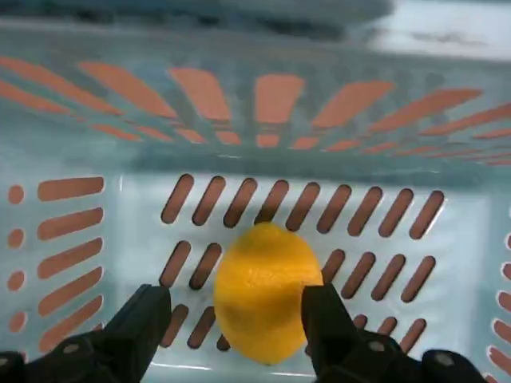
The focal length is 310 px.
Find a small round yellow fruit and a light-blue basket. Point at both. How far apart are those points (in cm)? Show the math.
Small round yellow fruit: at (267, 292), depth ~ 16.4 cm
Light-blue basket: at (263, 96), depth ~ 7.9 cm
Difference across the image ~ 7.7 cm
Depth difference = 16.4 - 7.9 = 8.5 cm
Distance = sqrt(difference across the image**2 + depth difference**2) = sqrt(7.7**2 + 8.5**2) = 11.5 cm
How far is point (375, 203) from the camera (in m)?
0.215
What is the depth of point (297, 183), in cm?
21.3
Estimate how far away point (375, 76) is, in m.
0.061
